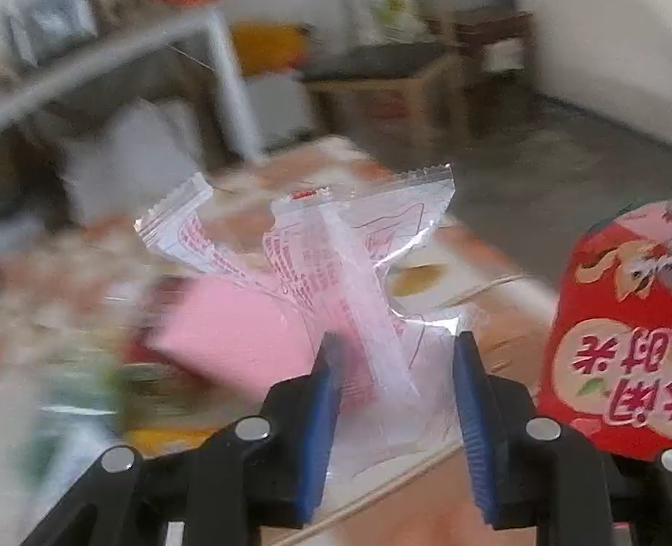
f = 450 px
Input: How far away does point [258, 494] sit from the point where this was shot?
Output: 72 mm.
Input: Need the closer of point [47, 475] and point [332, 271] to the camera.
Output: Point [332, 271].
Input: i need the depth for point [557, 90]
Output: 1663 mm.
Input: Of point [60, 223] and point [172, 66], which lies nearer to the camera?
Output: Point [60, 223].
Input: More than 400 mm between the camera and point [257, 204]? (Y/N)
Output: Y.
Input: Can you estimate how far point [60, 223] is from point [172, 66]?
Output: 1119 mm.
